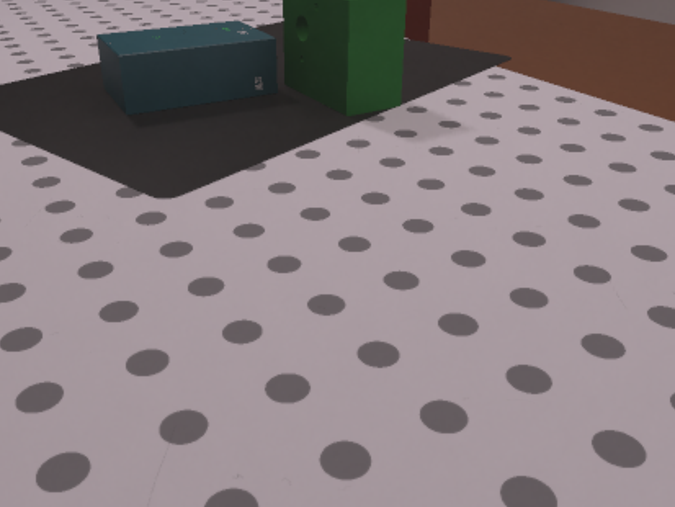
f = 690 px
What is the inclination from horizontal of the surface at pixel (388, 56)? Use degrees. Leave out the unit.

90

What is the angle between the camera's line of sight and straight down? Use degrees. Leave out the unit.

60

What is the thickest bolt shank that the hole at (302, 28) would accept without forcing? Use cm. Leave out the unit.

2.1

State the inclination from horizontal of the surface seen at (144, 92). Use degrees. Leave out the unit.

90

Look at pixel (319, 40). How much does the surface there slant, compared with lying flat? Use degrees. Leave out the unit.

90

